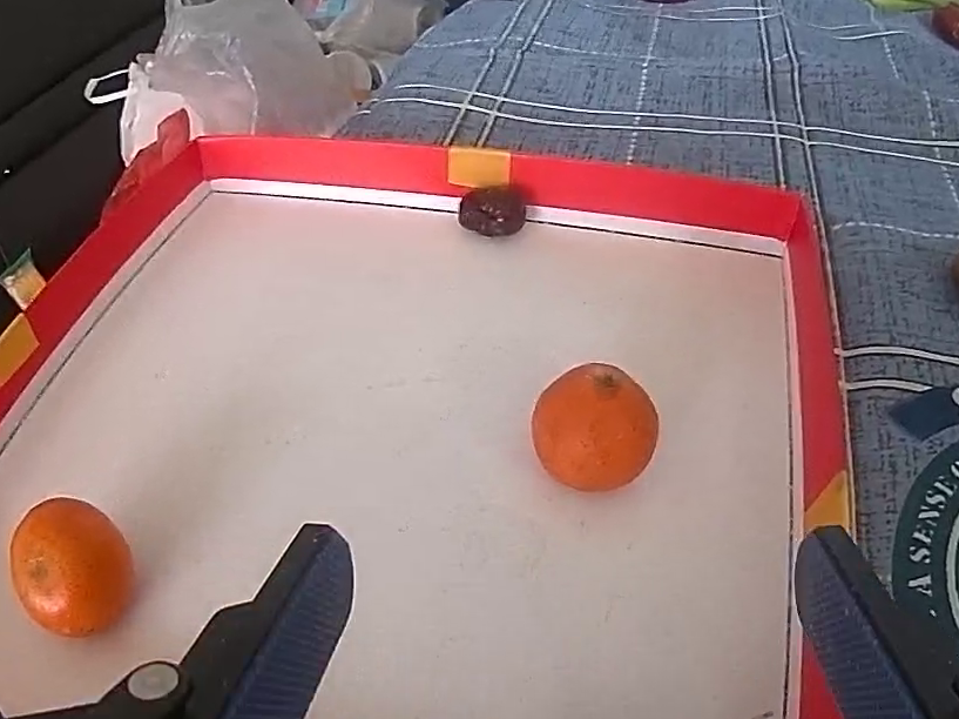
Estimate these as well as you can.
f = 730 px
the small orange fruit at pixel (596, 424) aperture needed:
3.2 cm
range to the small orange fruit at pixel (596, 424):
17.7 cm
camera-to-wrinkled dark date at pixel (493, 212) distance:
26.8 cm
